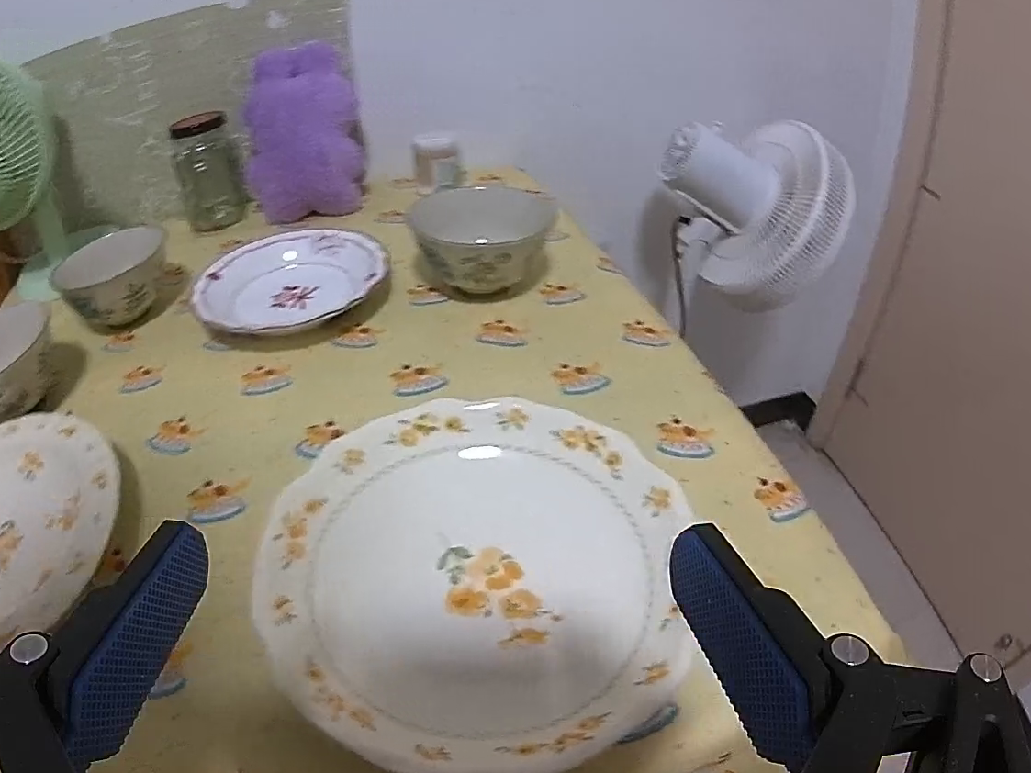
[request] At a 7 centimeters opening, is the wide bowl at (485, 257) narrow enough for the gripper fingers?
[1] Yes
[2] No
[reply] 2
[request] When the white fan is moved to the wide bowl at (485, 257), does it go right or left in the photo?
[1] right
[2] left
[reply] 2
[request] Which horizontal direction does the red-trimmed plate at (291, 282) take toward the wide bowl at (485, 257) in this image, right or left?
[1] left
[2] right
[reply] 2
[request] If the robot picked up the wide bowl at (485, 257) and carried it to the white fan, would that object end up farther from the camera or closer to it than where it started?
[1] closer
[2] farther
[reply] 2
